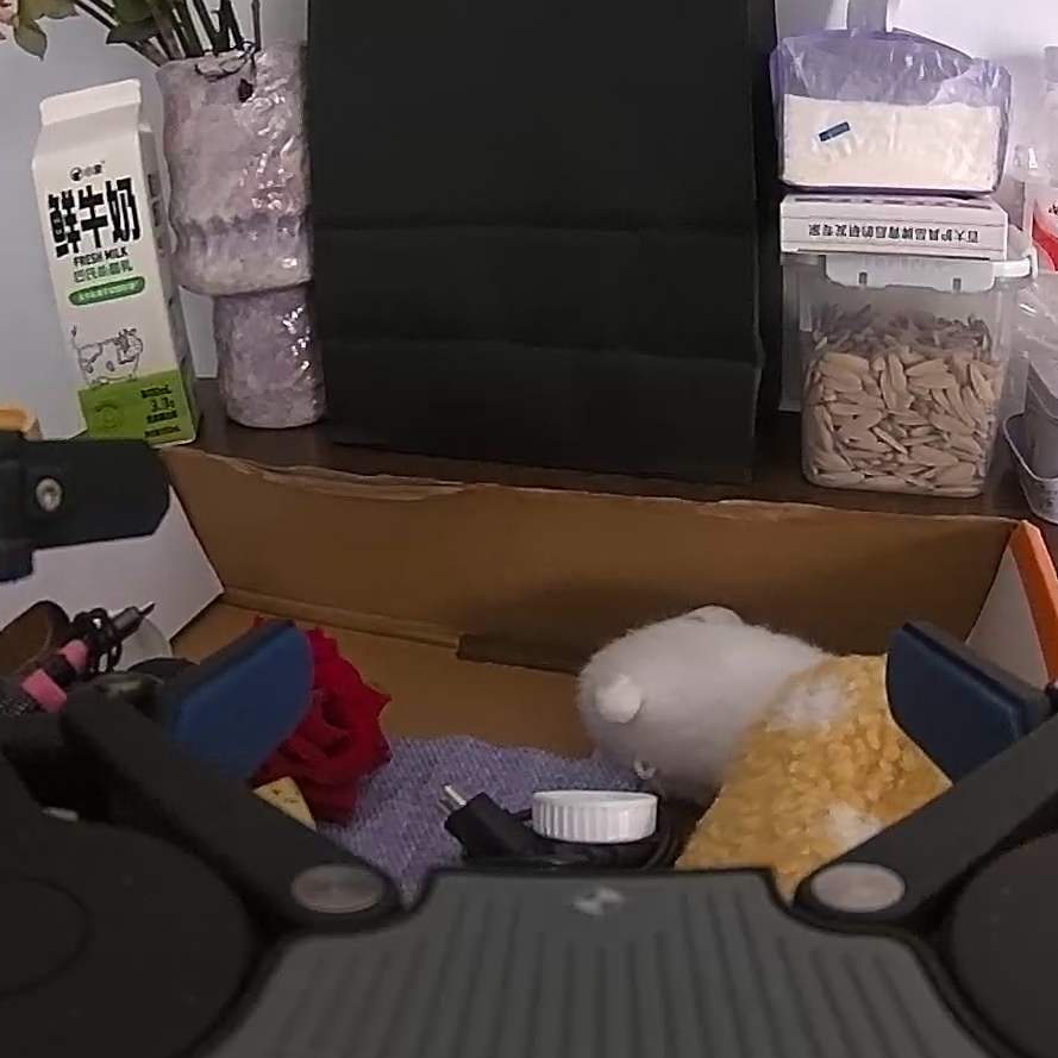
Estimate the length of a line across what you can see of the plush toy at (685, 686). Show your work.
Actual span: about 5.2 cm
Endpoints: (622, 765), (740, 619)
Apparent span = sqrt((740 - 622)^2 + (765 - 619)^2) = 188 px
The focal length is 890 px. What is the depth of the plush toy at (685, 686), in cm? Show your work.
Distance = focal length * actual span / apparent span = 890 * 5.2 / 188 = 24.6 cm
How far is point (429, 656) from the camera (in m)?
0.31
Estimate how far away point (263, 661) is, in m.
0.11
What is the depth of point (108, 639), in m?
0.23
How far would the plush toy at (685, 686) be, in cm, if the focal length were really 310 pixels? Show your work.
Distance = focal length * actual span / apparent span = 310 * 5.2 / 188 = 8.6 cm
